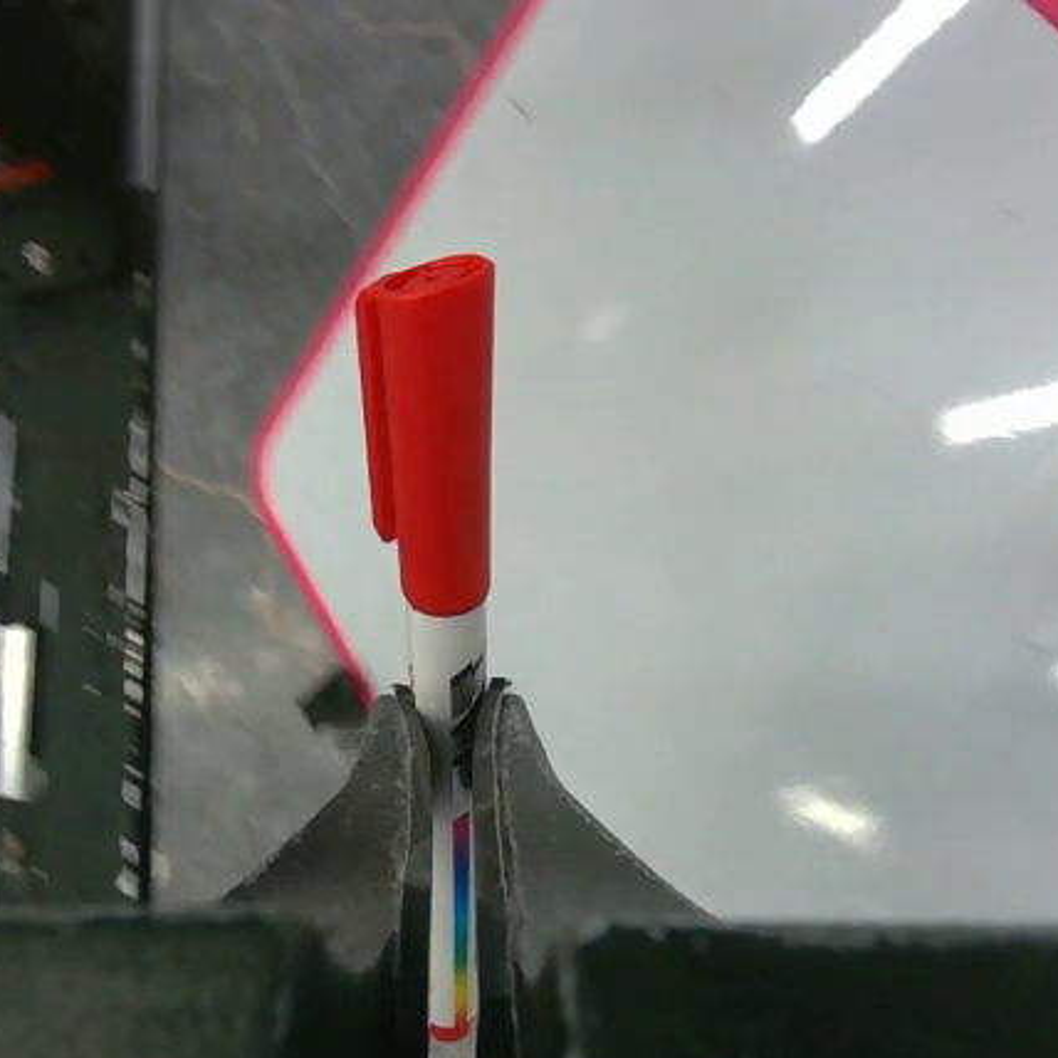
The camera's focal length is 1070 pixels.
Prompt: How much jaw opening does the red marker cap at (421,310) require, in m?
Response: It's about 0.014 meters across.

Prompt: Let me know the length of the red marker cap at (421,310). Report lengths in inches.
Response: close to 1.6 inches

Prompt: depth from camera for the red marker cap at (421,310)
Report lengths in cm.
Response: It's roughly 10.5 centimeters from the lens.

